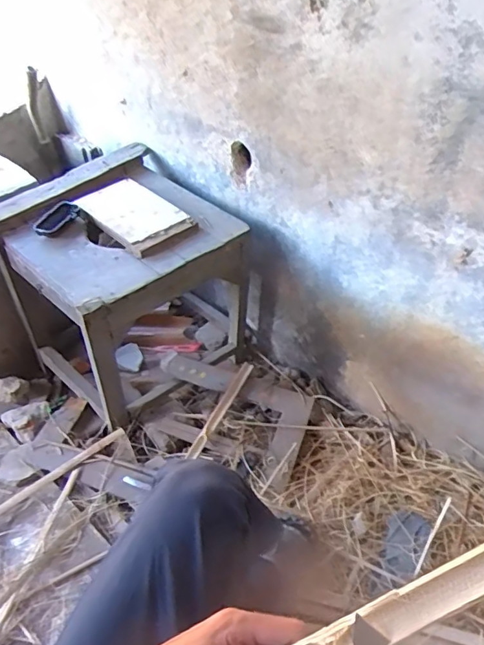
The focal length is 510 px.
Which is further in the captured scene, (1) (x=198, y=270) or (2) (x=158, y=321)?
(2) (x=158, y=321)

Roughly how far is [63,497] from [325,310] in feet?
2.400

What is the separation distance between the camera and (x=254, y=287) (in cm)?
133.0

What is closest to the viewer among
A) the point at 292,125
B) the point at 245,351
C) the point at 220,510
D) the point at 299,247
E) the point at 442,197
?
the point at 220,510

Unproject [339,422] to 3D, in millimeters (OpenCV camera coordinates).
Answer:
(242, 249, 1249)

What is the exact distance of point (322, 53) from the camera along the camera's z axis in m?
0.881

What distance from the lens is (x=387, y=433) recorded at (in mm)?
1196

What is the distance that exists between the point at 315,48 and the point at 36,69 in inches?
46.22

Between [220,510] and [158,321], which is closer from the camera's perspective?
[220,510]

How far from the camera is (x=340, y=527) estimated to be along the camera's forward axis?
1.042 m

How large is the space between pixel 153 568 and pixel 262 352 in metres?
0.970

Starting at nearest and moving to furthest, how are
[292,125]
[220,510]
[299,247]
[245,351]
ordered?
[220,510] → [292,125] → [299,247] → [245,351]

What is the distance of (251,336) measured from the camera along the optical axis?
143.3cm

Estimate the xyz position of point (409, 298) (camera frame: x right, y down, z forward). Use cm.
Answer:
(32.5, -4.5, 99.7)

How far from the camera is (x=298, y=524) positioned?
100.9 centimetres

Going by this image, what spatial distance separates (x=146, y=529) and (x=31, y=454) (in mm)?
774

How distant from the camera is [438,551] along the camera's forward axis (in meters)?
0.919

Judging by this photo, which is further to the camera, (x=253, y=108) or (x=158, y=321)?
(x=158, y=321)

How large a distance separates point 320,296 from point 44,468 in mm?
750

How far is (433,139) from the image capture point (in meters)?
0.815

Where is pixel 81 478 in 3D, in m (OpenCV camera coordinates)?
(-0.365, 0.355, 1.127)

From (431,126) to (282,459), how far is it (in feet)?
2.390

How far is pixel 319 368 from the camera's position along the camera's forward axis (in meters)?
1.328
